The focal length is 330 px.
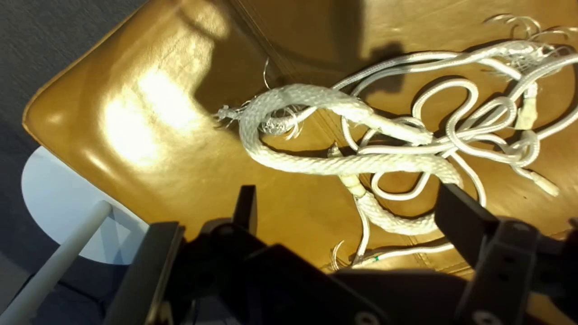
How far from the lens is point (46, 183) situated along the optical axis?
116.7cm

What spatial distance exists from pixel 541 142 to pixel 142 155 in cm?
38.1

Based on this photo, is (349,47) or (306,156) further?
(306,156)

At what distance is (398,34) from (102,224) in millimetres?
1374

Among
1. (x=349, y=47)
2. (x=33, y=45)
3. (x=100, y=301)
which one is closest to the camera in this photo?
(x=349, y=47)

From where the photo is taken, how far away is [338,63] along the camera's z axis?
287mm

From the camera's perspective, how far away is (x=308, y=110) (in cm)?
30.5

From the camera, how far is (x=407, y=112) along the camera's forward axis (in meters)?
0.305

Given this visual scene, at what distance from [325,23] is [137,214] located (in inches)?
10.39

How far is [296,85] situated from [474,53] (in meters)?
0.147

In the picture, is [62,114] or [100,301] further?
[100,301]

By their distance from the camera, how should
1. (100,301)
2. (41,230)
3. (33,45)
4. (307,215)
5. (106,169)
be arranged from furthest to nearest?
(100,301)
(41,230)
(33,45)
(307,215)
(106,169)

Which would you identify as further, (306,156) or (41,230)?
(41,230)

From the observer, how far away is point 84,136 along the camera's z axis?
30.7cm

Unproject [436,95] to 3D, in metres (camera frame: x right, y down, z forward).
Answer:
(0.133, -0.060, 0.296)

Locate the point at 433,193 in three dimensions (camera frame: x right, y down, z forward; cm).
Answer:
(15.3, 3.3, 34.8)

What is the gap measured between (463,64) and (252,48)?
0.179 metres

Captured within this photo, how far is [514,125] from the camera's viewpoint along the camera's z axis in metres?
0.300

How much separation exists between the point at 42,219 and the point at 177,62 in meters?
1.329

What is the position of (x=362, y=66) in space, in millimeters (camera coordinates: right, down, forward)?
(64, -83, 288)

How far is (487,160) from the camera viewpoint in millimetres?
325

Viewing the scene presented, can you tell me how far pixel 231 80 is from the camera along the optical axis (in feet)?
0.968

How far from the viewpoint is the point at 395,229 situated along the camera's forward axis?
361mm
